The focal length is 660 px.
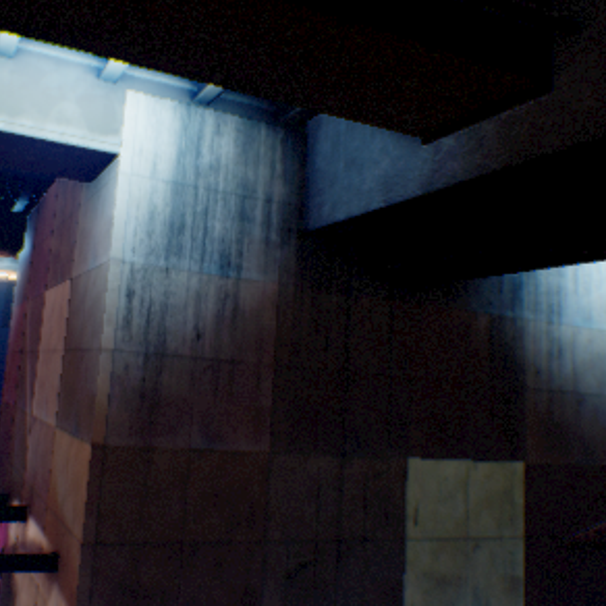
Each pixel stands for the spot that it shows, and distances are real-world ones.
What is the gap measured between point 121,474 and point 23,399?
7554 millimetres

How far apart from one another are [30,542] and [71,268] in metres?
5.91

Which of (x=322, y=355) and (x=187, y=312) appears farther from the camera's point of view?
(x=322, y=355)

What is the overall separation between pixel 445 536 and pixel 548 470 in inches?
121

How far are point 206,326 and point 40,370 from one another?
19.3ft

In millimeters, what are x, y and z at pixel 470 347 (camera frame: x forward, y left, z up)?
(14637, -3274, -861)

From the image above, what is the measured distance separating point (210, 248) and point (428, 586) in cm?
767

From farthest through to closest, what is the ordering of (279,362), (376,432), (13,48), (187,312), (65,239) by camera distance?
(65,239) > (376,432) > (279,362) > (187,312) > (13,48)

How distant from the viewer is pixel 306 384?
40.9 feet

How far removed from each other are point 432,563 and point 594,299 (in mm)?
7237

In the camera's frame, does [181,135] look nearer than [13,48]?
No

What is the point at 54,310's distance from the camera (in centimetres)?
1436

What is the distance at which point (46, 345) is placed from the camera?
1473cm

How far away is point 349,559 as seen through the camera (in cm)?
1269

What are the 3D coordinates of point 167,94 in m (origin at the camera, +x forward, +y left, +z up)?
(11.45, 2.48, 3.76)

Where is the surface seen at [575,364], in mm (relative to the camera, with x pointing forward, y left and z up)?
(16216, -5837, -1282)

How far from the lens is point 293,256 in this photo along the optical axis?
12553 mm

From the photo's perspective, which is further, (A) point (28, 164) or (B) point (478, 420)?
(B) point (478, 420)

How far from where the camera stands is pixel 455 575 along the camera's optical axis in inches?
549

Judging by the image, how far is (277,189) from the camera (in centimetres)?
1247

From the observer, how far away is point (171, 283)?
1120 centimetres

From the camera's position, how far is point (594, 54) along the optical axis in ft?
25.6

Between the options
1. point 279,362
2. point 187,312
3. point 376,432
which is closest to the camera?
point 187,312
